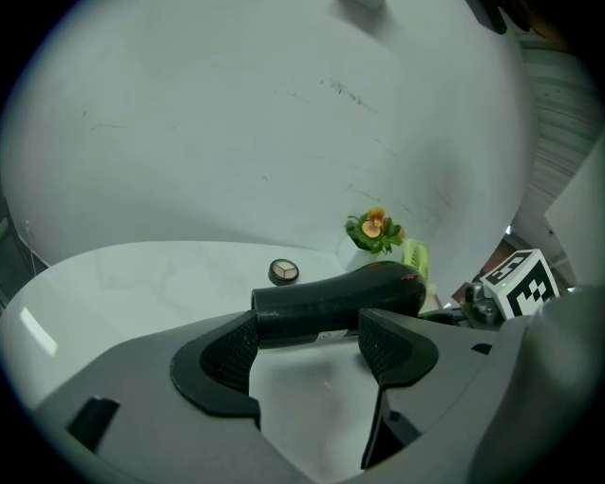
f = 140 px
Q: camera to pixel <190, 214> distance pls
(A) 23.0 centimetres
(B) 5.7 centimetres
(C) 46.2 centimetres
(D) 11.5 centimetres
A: A
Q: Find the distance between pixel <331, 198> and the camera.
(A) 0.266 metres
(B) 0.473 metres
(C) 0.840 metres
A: A
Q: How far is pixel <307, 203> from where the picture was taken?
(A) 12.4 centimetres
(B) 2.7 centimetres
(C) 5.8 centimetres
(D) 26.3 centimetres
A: D
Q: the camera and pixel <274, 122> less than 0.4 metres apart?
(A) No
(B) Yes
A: B
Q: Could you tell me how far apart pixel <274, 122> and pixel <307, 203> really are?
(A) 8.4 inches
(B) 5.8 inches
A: B
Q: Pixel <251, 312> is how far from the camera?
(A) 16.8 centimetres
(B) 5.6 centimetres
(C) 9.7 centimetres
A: C
